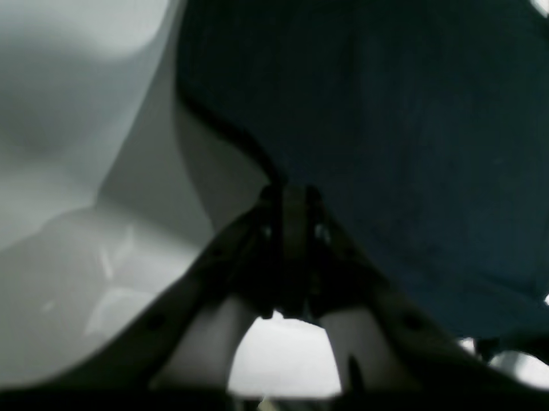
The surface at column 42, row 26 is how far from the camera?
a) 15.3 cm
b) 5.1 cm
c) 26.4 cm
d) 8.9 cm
a
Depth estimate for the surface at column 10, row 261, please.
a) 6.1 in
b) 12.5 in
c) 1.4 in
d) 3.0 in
a
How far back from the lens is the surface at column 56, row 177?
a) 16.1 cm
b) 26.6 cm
a
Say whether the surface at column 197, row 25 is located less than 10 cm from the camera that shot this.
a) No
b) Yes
a
